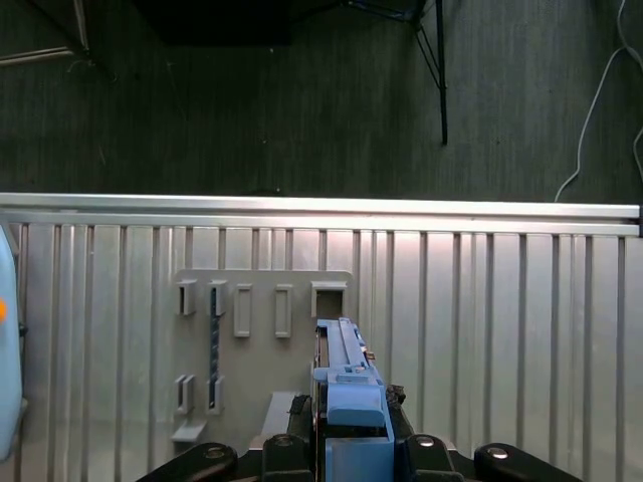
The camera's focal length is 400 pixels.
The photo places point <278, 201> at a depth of 46.8 cm.
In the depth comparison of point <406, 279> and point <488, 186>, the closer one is point <406, 279>.
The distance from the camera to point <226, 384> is 46.0 cm.
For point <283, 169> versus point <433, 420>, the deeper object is point <283, 169>.
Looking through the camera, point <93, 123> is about 129.1 cm away.
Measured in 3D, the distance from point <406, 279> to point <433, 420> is 17.0 cm.
